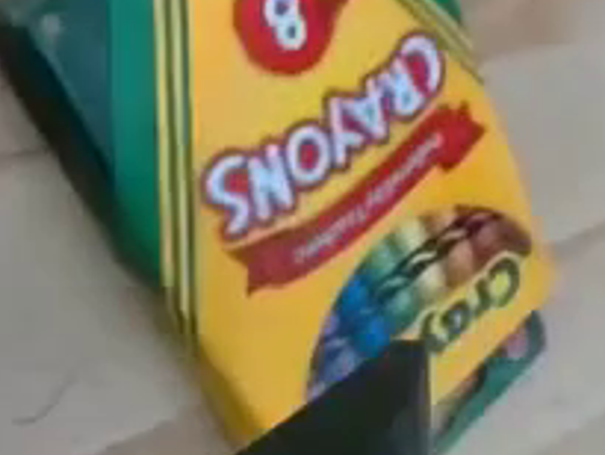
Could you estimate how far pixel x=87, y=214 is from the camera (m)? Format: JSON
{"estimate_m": 0.145}

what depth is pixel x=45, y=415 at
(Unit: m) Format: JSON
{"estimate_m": 0.146}

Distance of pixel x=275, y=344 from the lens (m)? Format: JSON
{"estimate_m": 0.153}

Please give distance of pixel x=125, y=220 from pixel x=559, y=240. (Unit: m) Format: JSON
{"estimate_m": 0.105}

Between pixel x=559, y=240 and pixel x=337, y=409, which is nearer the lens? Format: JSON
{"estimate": "pixel x=337, y=409"}

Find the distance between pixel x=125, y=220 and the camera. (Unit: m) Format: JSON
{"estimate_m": 0.138}

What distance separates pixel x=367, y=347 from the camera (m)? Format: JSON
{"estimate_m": 0.163}

